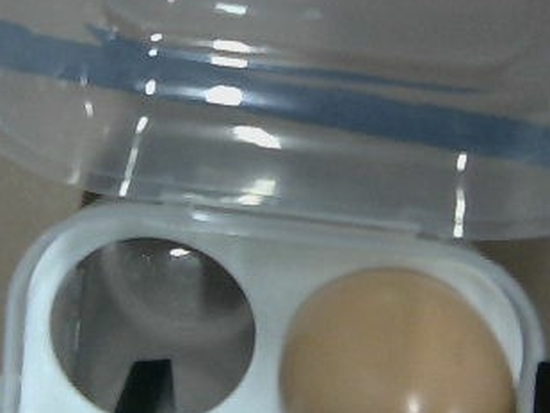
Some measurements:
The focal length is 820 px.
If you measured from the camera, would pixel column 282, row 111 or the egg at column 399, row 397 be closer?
The egg at column 399, row 397
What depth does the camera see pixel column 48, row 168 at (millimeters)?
187mm
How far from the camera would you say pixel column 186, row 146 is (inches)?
7.2in
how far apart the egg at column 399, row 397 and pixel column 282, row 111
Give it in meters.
0.068m
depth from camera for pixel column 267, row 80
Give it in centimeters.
17.9cm
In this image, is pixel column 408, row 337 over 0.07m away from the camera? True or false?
True
